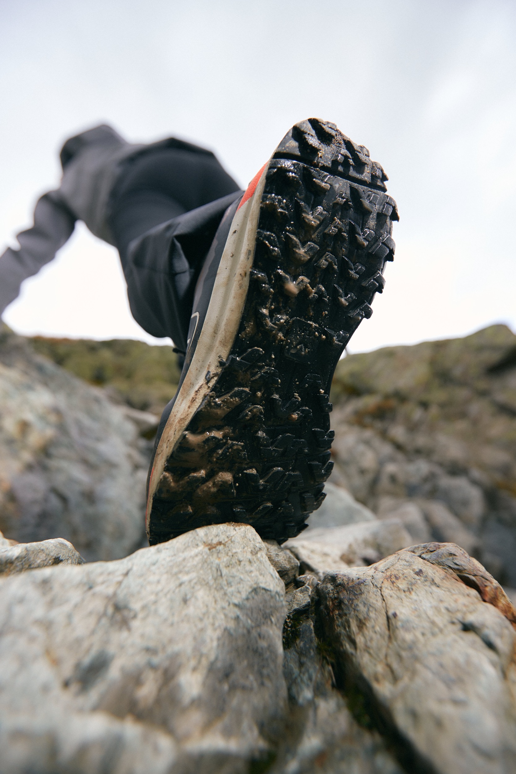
Prompt: What's the overall length of the hiking shoe? (in cm)
Response: 27.4 centimetres

Prompt: The hiking shoe less wide than 20 centimetres?
Response: yep

Prompt: Quick check: how far is the white midsole seen at column 214, row 328 from the hiking shoe seen at column 273, row 341? (in cm)
Response: 4.1 centimetres

